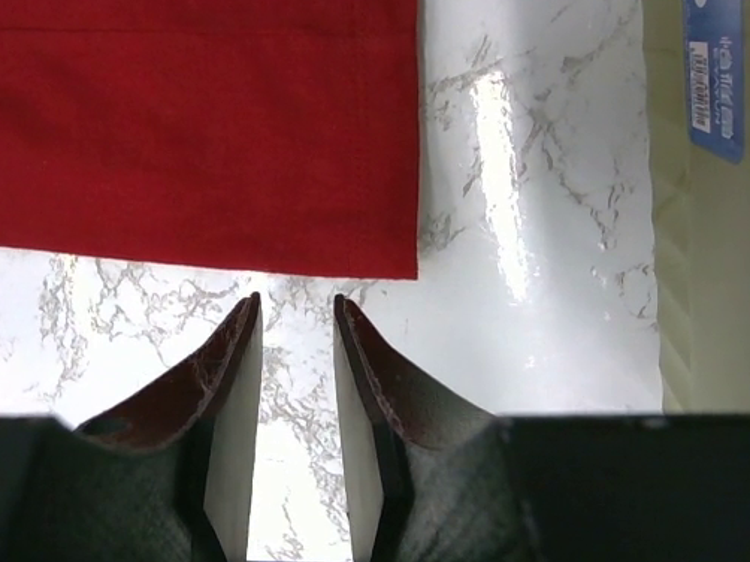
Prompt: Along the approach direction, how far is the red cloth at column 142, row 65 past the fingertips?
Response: 4 inches.

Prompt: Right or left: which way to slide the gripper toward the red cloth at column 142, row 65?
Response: Left.

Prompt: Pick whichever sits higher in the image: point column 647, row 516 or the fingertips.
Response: The fingertips.

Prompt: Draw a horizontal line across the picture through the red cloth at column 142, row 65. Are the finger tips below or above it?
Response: Below.

